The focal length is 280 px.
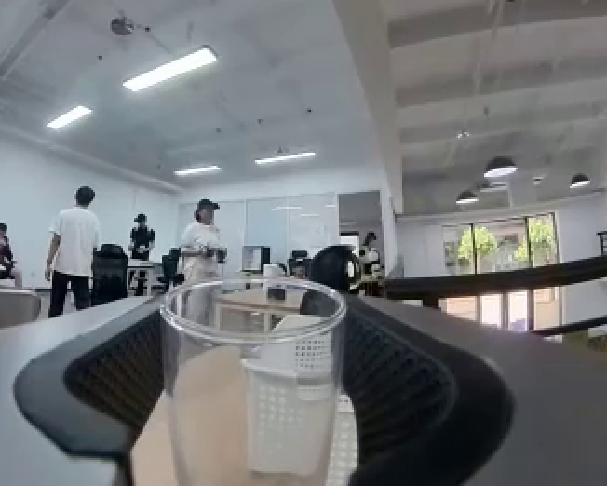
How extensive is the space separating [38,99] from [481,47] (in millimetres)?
7375

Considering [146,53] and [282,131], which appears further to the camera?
[282,131]

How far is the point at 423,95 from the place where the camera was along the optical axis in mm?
4206

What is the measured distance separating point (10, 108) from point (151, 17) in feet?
10.86

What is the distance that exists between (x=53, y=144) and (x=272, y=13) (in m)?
4.45

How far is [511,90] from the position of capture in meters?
3.72

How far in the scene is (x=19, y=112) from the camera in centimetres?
298.9

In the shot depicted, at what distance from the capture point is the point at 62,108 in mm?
3779

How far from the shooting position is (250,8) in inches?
90.68

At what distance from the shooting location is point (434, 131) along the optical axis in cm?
542.9

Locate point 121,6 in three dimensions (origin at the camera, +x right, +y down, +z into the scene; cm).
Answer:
(-193.3, -247.7, 192.9)

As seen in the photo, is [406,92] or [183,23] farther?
[406,92]

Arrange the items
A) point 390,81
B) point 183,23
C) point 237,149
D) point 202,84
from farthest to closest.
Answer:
1. point 237,149
2. point 202,84
3. point 183,23
4. point 390,81

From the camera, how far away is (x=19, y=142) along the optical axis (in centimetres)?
338.9

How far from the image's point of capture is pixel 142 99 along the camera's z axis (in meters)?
3.95

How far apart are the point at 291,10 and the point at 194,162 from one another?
15.700ft

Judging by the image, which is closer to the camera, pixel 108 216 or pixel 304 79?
pixel 304 79

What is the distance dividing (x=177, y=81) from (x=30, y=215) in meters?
3.82

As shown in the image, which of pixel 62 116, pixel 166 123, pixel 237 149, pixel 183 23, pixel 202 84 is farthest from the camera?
pixel 237 149

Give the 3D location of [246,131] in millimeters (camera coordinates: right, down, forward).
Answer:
(-1166, -2323, 5517)

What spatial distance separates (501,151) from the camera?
610.7 centimetres

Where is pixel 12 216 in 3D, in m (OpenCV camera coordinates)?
(-5.126, -0.098, 3.512)

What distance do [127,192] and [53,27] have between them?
13.921 feet
